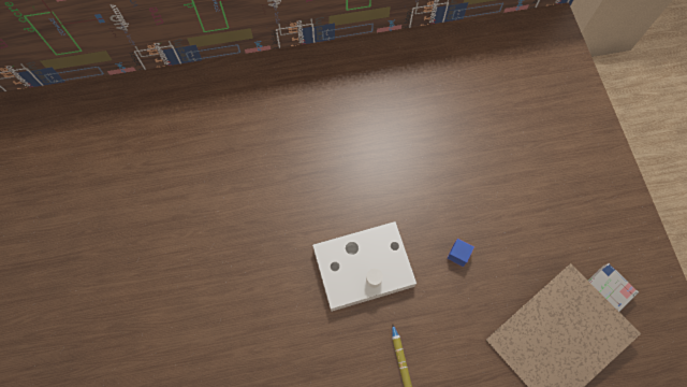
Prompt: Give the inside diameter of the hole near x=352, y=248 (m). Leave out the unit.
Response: 0.027

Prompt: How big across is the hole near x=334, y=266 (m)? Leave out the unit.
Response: 0.019

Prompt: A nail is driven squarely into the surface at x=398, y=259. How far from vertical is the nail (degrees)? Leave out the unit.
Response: 0

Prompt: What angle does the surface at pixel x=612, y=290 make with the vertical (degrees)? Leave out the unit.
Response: 90

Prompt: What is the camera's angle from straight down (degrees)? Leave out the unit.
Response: 21

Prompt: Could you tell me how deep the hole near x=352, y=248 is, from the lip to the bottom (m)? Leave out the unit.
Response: 0.028

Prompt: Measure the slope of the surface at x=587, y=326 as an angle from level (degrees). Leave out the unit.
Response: 9

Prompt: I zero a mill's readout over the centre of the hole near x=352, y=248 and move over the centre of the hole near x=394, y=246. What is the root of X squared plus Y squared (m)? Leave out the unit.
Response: 0.085

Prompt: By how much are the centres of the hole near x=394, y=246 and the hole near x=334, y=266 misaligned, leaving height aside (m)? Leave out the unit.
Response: 0.125

